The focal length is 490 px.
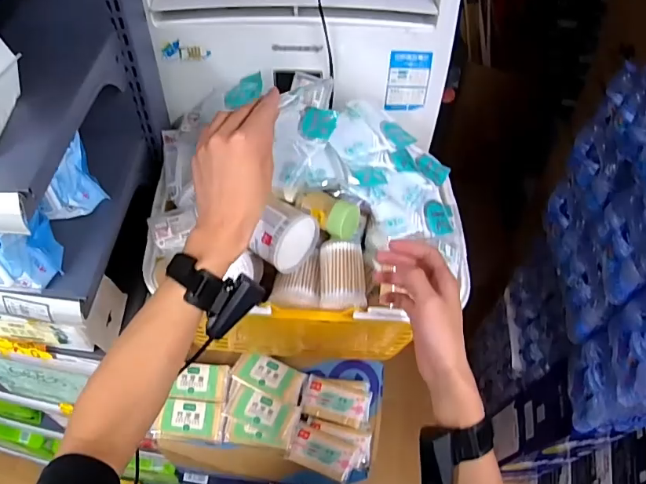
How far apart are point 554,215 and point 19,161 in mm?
1296

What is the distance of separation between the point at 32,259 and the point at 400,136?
18.79 inches

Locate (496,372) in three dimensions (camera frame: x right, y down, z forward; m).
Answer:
(0.643, 0.437, 1.618)

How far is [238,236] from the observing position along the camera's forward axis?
0.455m

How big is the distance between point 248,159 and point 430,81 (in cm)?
38.7

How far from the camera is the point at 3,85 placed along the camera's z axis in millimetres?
366

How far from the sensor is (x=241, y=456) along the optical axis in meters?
0.785

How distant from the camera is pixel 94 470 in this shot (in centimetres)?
34.2

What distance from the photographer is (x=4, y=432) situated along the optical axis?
112.0 cm

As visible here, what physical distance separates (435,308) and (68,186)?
1.405 ft

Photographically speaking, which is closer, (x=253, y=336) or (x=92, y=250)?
(x=92, y=250)

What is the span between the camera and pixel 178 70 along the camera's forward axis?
64.9 centimetres

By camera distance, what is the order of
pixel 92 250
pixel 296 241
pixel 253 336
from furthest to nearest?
1. pixel 253 336
2. pixel 296 241
3. pixel 92 250

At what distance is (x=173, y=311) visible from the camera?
419 mm

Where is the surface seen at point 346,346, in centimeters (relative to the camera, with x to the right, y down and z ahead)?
(4.5, 17.5, 82.5)

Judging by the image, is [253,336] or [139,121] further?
[253,336]

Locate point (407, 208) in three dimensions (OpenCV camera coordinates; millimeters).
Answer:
(111, -42, 622)

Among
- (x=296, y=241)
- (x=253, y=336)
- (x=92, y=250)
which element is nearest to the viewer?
(x=92, y=250)

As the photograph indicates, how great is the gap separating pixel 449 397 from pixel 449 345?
0.053 m

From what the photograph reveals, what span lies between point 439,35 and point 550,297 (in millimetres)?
924

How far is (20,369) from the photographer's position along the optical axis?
0.706m

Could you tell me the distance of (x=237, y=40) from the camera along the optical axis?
62.3 cm
